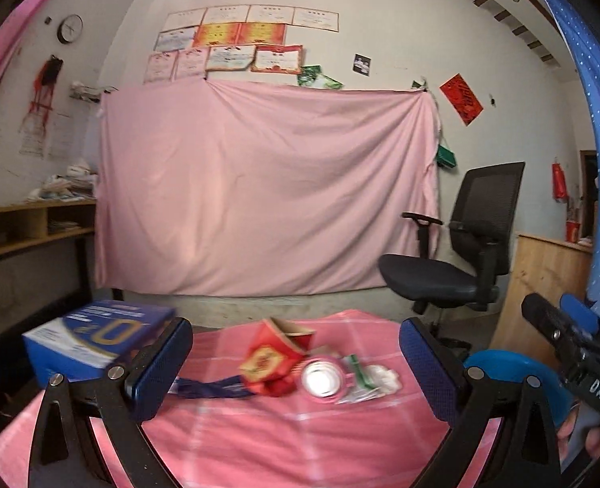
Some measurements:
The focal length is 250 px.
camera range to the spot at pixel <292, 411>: 8.2 inches
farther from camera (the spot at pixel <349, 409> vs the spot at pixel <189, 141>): The spot at pixel <189, 141>
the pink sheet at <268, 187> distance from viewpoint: 45.7 inches
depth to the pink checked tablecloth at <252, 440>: 6.5 inches
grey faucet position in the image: Not in this picture
